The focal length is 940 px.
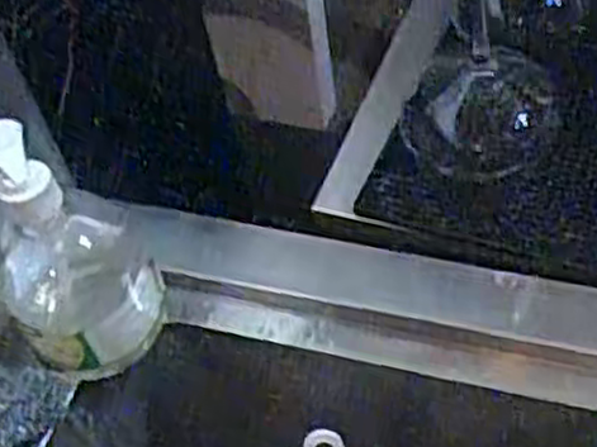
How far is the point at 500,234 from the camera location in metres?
0.600

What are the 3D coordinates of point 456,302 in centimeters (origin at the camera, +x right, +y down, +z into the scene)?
(9.8, 4.9, 58.1)

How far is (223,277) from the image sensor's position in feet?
2.019

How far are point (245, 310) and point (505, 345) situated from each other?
0.543ft

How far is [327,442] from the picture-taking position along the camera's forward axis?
0.590 meters

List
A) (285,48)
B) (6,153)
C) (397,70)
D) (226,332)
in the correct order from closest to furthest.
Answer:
1. (6,153)
2. (226,332)
3. (397,70)
4. (285,48)

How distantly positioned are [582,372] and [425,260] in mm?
122

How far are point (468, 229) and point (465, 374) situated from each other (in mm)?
97

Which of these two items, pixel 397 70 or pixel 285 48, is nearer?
pixel 397 70

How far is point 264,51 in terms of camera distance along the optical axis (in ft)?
2.937

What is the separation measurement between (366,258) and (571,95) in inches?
6.94

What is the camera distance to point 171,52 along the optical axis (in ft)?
2.931

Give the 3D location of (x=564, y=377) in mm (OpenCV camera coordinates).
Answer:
(157, 91, 548)

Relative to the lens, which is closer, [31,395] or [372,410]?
[31,395]

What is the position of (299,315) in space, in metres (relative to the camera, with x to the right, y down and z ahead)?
(0.001, 0.059, 0.601)

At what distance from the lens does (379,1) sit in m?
0.862

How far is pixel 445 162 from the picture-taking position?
0.601 m

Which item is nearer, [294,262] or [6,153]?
[6,153]

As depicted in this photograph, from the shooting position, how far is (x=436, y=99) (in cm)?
58.5

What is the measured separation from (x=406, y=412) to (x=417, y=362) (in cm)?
6.1

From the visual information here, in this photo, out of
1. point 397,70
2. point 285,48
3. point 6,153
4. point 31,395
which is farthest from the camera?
point 285,48

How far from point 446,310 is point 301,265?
0.327 feet

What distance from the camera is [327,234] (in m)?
0.631
